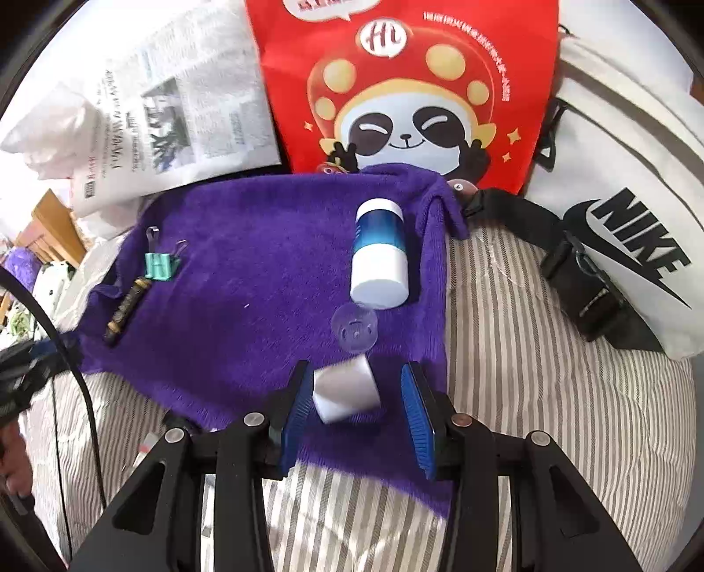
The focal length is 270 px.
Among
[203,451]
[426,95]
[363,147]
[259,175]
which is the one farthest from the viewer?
[259,175]

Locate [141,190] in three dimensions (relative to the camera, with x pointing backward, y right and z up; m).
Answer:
(-0.213, -0.240, 0.121)

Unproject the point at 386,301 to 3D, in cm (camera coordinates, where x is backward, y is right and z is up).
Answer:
(-16.9, 1.8, -0.2)

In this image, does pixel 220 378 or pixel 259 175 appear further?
pixel 259 175

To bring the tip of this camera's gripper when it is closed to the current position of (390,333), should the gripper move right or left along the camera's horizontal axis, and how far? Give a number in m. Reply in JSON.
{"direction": "right", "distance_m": 0.020}

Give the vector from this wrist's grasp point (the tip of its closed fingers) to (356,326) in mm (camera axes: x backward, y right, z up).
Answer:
(-45, -2, 19)

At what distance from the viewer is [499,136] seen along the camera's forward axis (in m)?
0.166

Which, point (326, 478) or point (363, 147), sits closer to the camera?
point (326, 478)

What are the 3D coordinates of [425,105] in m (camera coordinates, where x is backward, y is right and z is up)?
(-0.160, 0.051, 0.144)

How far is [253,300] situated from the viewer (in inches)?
7.67

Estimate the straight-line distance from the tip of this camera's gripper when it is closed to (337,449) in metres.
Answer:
0.048

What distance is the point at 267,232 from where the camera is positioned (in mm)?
233

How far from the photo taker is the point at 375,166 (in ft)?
0.687

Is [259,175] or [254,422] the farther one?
[259,175]

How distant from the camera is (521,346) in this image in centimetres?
15.9

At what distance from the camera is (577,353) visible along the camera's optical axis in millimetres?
148

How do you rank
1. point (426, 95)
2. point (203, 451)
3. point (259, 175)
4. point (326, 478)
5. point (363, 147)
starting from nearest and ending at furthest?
1. point (203, 451)
2. point (326, 478)
3. point (426, 95)
4. point (363, 147)
5. point (259, 175)

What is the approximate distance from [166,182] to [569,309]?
40.3 cm

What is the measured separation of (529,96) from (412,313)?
190mm

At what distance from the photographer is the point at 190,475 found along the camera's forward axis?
54mm

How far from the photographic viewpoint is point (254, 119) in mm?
191

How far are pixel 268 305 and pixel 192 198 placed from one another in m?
0.179

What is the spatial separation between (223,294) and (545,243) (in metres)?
0.274

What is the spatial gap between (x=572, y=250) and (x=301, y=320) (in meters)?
0.203

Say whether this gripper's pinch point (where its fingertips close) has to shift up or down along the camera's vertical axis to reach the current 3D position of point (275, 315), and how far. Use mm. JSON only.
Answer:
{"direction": "up", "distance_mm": 25}

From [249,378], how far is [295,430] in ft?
0.327

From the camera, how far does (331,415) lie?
12.8 cm
